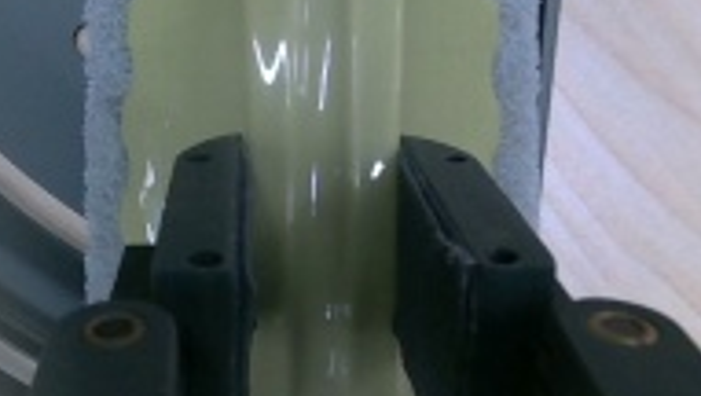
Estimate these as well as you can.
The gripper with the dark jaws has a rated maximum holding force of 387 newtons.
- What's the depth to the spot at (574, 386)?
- Approximately 7.1 centimetres
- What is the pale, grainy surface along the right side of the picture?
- It looks like a light wooden surface with visible grain.
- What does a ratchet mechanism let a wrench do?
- Turn a fastener one way while swinging back freely
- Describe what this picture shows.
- Two dark gripper jaws sit either side of a glossy, yellowish-green, see-through item with a rough grey border behind it, with a pale wooden surface to the right and a dark bluish area to the left.
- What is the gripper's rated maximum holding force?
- 387 newtons
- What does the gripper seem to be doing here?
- It seems to be gripping, or about to grip, a shiny, yellowish-green, see-through item between its jaws.
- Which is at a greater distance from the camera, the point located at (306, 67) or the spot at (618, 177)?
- The spot at (618, 177)
